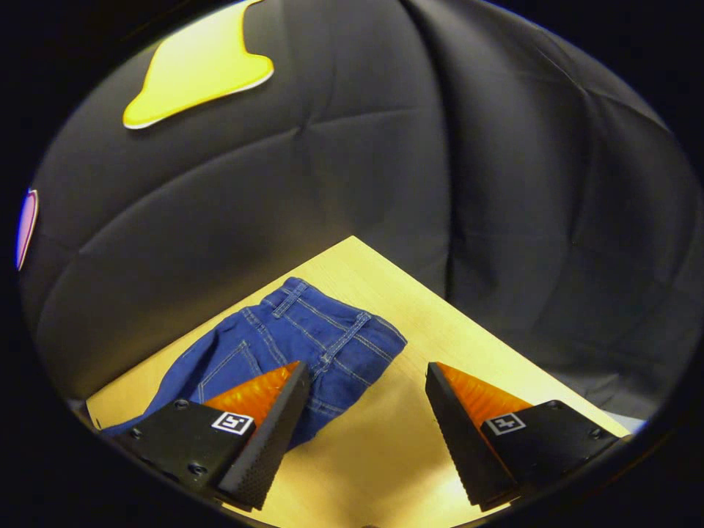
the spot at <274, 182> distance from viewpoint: 10 inches
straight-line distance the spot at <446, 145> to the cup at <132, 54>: No cup in this image
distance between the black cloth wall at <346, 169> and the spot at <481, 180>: 11 inches
